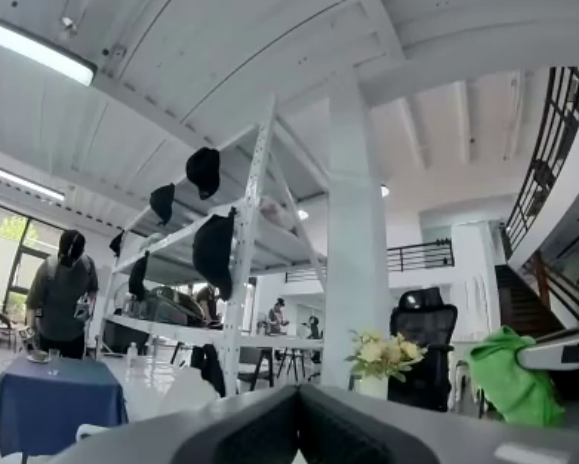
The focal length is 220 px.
Measure the straight-line distance from the surface at (181, 203) to the surface at (264, 248). Give it in meters. Reply in plain English. Around 0.86m, point to point.
Measure the straight-line distance from the surface at (252, 353) to the surface at (159, 110). Give it in meters. Reply in plain English. Around 2.38m, point to point.
Measure the straight-line distance from the surface at (227, 301) to the surface at (113, 189). Give it in meters. Reply in plain English. Around 3.78m, point to point.
How far is the surface at (252, 353) from me, looking through this camera in meters? Reply in plain English. It's about 1.42m away.
What's the z-distance of the surface at (227, 301) from the camera in meters? Reply in plain English. Its depth is about 0.59m.
